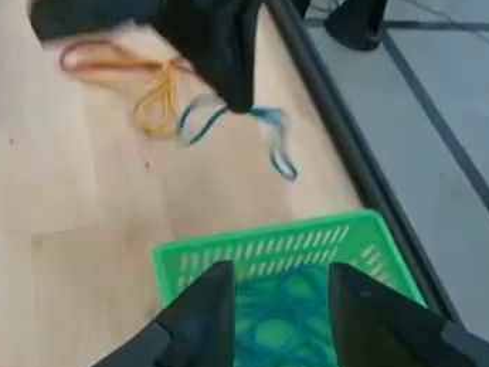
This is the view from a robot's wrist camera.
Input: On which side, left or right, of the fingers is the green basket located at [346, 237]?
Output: The green basket located at [346, 237]? right.
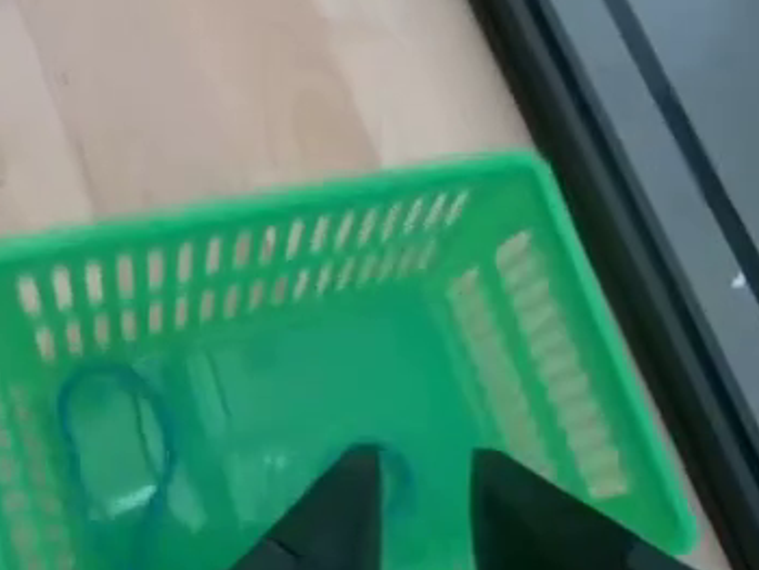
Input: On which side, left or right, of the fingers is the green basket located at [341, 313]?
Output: The green basket located at [341, 313]? left.
